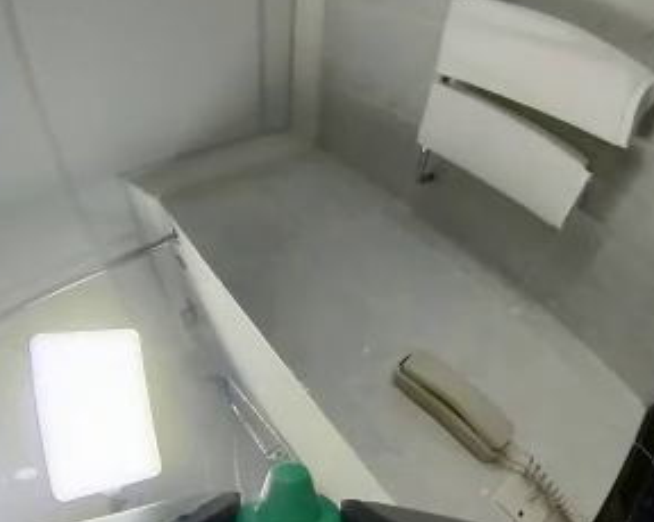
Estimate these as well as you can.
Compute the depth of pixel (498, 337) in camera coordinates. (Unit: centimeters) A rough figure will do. Maybe 66 cm.
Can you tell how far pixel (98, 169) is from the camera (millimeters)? Its depth is about 827 mm.
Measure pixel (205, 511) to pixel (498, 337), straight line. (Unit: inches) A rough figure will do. 28 in or so.
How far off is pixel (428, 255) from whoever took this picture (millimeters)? Approximately 830 mm.
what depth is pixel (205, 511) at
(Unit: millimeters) Its depth is about 59 mm.
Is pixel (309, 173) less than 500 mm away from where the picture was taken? no
